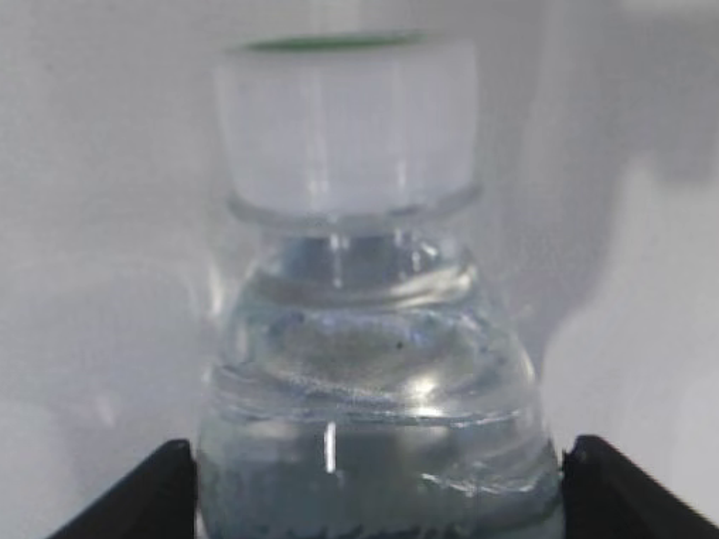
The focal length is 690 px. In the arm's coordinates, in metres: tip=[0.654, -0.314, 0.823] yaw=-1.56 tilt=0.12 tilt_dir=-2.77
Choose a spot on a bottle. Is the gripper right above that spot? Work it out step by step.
Bottle: pixel (380, 522)
Spot straight below the gripper: (379, 458)
Gap right in the image ≈ -0.001 m
Gap up in the image ≈ 0.004 m
Image right, in the arm's axes = (cos(yaw), sin(yaw)) = (cos(-1.56), sin(-1.56)) = (0.011, -1.000)
Image up, in the arm's axes = (-sin(yaw), cos(yaw)) = (1.000, 0.011)
Move = gap right × image right + gap up × image up = -0.001 × (0.011, -1.000) + 0.004 × (1.000, 0.011) = (0.004, 0.001) m
Target = tip + move = (0.654, -0.314) + (0.004, 0.001) = (0.658, -0.313) m
Distance to move = √(0.004² + 0.001²) = 0.004 m
Lined up (within 0.02 m)? 0.004 < 0.02, so yes
